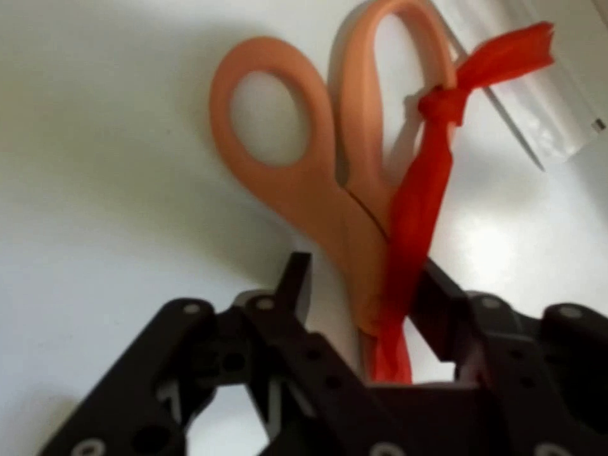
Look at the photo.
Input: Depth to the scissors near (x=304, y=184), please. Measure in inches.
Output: 6.1 in
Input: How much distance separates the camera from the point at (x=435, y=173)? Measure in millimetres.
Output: 158 mm
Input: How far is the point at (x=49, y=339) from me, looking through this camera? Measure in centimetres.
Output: 15.4 cm
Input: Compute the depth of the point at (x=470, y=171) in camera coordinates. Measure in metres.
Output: 0.171 m
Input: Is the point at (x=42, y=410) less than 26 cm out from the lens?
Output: yep
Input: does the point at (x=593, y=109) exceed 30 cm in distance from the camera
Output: nope
